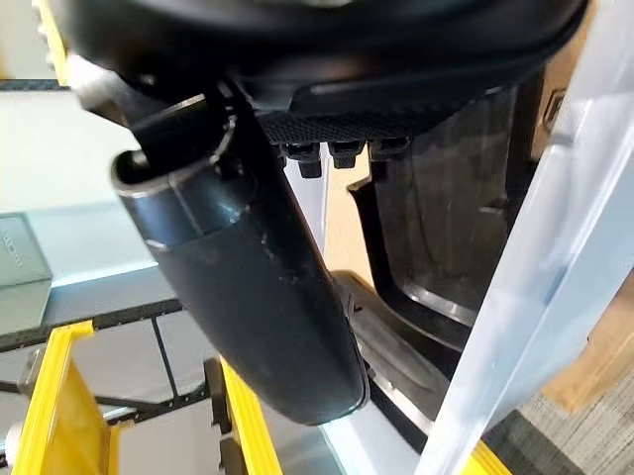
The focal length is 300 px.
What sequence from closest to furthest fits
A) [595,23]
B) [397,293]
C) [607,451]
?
[595,23] → [397,293] → [607,451]

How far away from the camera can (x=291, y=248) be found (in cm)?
6.4

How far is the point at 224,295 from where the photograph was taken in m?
0.06

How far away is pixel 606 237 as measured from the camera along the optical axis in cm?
17.0

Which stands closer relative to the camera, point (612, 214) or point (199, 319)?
point (199, 319)

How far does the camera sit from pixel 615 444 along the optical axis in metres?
0.54

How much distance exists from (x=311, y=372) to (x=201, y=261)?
4.0 cm

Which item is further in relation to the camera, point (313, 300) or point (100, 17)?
point (313, 300)

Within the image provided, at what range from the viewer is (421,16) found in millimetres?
45

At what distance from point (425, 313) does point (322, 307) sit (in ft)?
0.93

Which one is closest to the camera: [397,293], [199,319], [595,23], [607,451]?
[199,319]

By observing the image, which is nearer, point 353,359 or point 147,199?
point 147,199

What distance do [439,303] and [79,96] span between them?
0.32 m

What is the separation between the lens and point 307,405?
0.08 m

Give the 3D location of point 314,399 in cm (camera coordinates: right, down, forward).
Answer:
(0.0, 4.1, 8.0)

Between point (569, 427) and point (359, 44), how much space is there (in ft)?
2.92

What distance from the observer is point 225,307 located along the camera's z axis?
0.204ft

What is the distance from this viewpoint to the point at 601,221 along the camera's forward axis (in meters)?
0.15

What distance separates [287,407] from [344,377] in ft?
0.06

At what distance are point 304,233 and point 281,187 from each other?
1.2cm

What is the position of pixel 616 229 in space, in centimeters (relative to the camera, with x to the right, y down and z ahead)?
(17.6, -1.0, 17.3)

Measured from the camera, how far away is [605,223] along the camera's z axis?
15.7 centimetres

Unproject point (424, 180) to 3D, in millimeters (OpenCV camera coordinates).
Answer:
(100, -59, 272)
